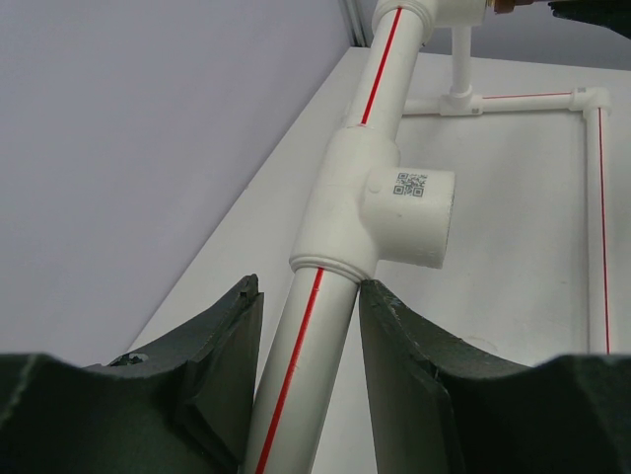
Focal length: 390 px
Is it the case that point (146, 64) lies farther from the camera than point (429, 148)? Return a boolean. false
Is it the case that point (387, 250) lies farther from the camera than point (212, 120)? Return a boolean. false
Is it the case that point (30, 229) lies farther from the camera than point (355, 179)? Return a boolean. true
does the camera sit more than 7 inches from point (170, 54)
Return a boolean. true
